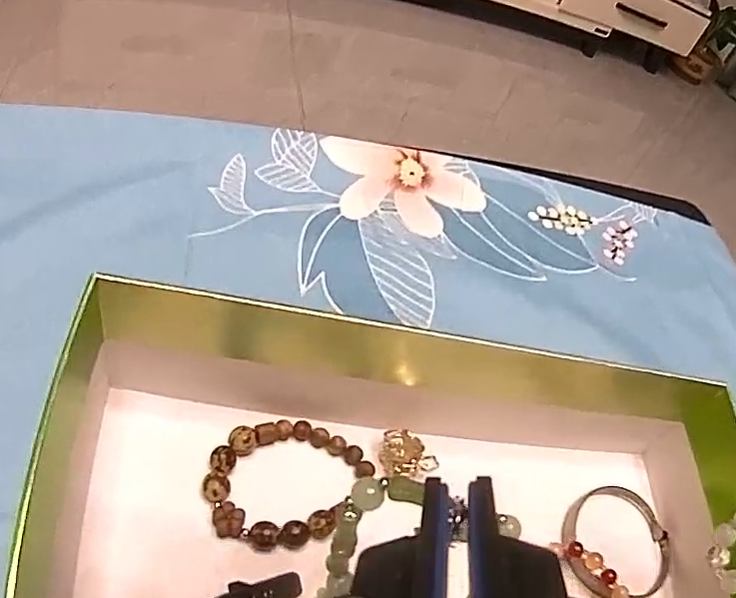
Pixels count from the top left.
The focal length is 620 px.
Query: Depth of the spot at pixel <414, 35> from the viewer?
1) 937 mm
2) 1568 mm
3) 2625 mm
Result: 2)
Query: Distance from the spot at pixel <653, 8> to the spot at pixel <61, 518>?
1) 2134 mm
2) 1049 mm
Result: 1)
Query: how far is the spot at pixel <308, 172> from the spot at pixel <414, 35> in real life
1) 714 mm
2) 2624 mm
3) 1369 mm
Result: 3)
